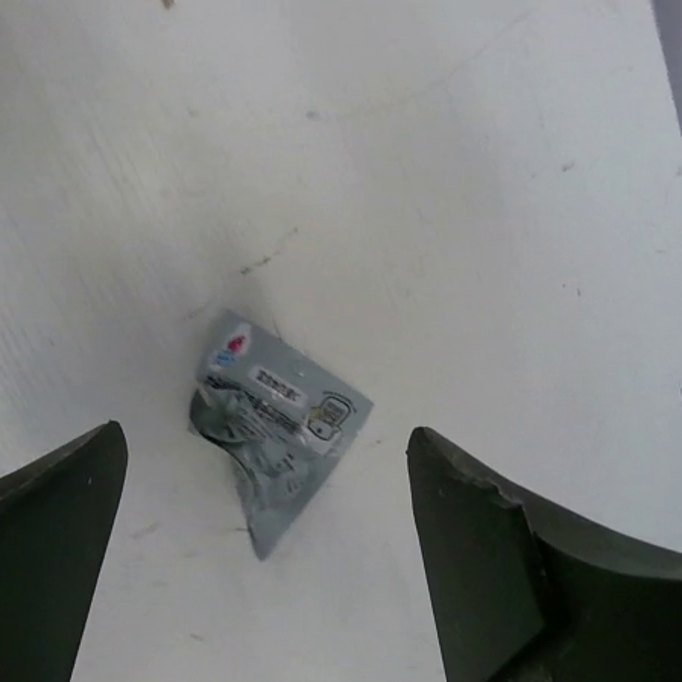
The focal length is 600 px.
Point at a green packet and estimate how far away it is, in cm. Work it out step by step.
Location: (268, 403)
Edges: (194, 397), (322, 484)
Size in the image = √((322 − 194)² + (484 − 397)²) = 155 px
True size ≈ 7.3 cm
Distance = focal length × true size ÷ size in the image = 600 × 7.3 ÷ 155 = 28.3 cm
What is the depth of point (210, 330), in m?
0.27
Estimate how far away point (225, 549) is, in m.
0.29
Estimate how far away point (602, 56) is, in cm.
28.5
